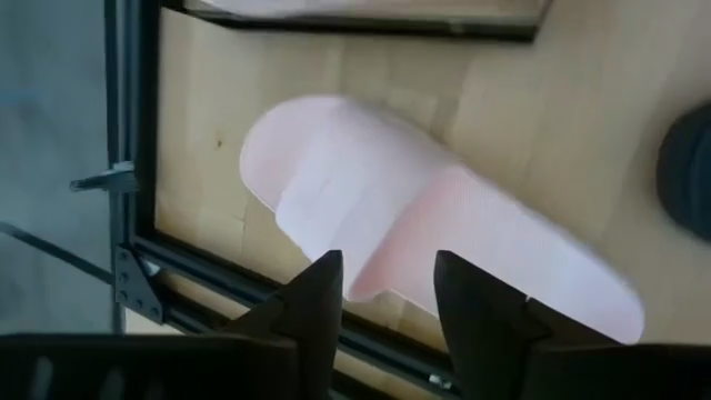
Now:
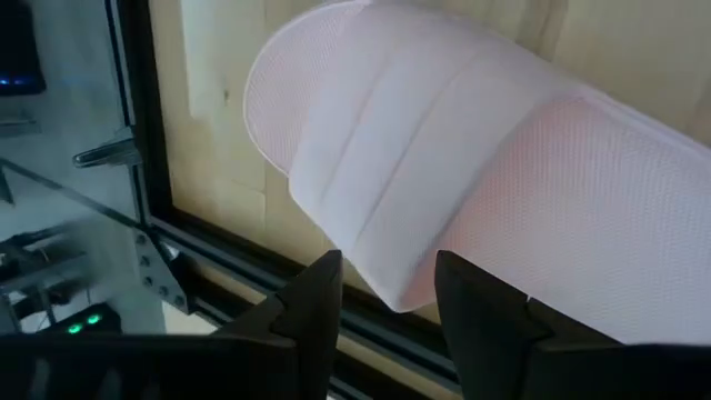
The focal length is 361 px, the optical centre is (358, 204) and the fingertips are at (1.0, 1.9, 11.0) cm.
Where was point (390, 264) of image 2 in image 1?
[348, 270]
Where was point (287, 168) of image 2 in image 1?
[273, 205]
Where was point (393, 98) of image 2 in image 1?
[353, 166]
